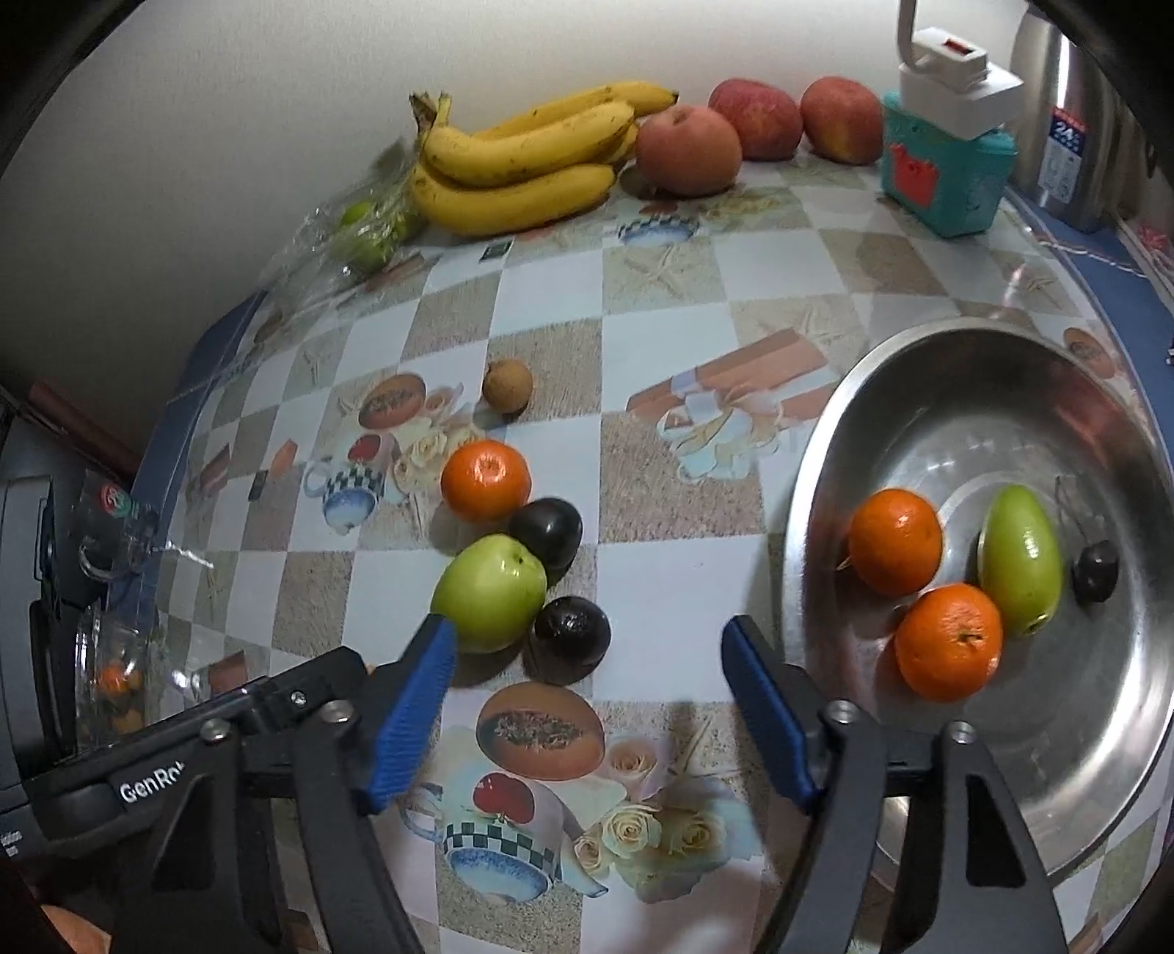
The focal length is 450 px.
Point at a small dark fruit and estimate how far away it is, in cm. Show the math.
Location: (572, 630)
Edges: (530, 639), (610, 639)
Apparent size = 610 - 530 = 80 px
True size ≈ 2.8 cm
Depth = focal length · true size / apparent size = 450 · 2.8 / 80 = 15.8 cm
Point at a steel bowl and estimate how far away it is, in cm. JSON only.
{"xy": [963, 409], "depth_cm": 14.4}
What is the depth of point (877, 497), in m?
0.128
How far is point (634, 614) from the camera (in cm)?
16.5
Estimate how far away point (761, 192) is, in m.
0.234
